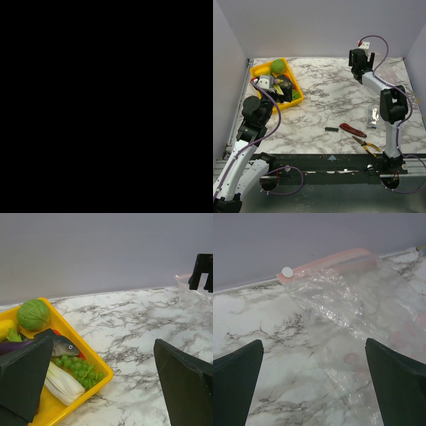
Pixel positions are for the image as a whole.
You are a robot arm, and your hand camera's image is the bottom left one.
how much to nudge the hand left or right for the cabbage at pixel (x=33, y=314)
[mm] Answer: Left by 212 mm
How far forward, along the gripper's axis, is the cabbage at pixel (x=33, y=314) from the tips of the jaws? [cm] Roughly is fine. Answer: About 26 cm
